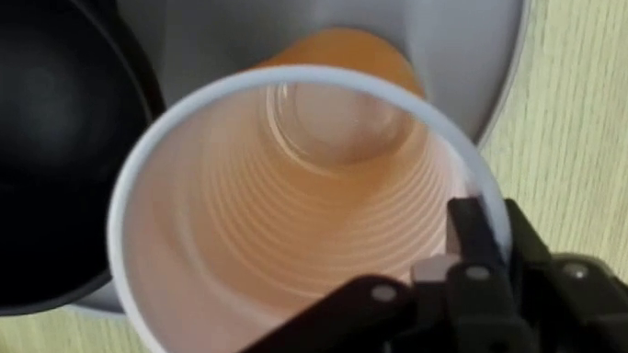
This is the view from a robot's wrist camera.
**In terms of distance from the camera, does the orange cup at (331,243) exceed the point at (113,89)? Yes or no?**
no

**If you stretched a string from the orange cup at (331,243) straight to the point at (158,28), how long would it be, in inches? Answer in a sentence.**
As the crow flies, the orange cup at (331,243) to the point at (158,28) is 4.1 inches.

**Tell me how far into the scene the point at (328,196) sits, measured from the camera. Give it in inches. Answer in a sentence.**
The range from the camera to the point at (328,196) is 9.1 inches.

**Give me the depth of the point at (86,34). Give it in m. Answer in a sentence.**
From where the picture was taken, the point at (86,34) is about 0.245 meters away.

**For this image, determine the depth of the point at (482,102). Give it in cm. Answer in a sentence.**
The point at (482,102) is at a depth of 25.0 centimeters.

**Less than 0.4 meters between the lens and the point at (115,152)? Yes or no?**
yes

